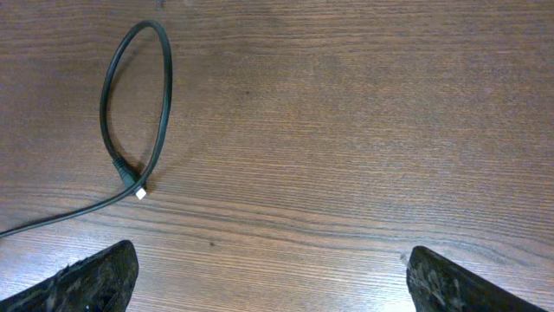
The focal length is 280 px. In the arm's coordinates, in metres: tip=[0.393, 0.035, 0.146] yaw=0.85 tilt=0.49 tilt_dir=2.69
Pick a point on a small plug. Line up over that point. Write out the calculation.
Small plug: at (130, 176)
Where the gripper would land: (299, 202)
Error right in the picture ≈ -0.159 m
Error up in the picture ≈ 0.020 m
Picture right, in the arm's axes = (cos(yaw), sin(yaw)) = (cos(0.85), sin(0.85)) = (0.660, 0.751)
Picture up, in the arm's axes = (-sin(yaw), cos(yaw)) = (-0.751, 0.660)
Move = error right * picture right + error up * picture up = -0.159 * (0.660, 0.751) + 0.020 * (-0.751, 0.660) = (-0.120, -0.106) m
Goal = tip + move = (0.393, 0.035) + (-0.120, -0.106) = (0.273, -0.071) m
Length of the move = sqrt((-0.120)^2 + (-0.106)^2) = 0.160 m
Lined up to begin with (within 0.02 m)? 0.160 >= 0.02, so no
